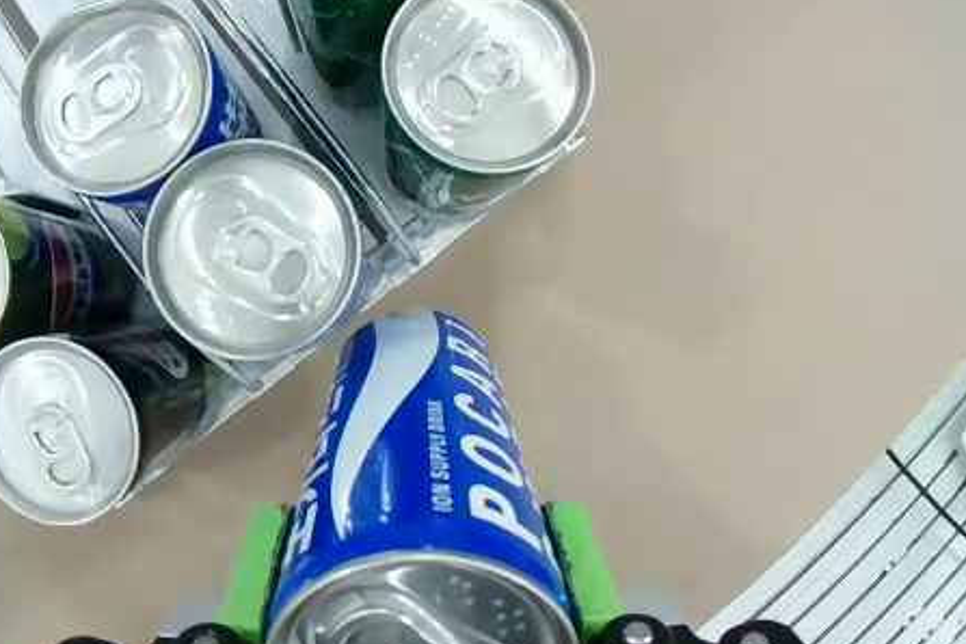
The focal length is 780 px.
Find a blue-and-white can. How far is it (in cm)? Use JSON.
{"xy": [422, 640], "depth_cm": 10.7}
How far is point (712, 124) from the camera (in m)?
0.33
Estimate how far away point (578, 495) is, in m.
0.33
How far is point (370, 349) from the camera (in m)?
0.19
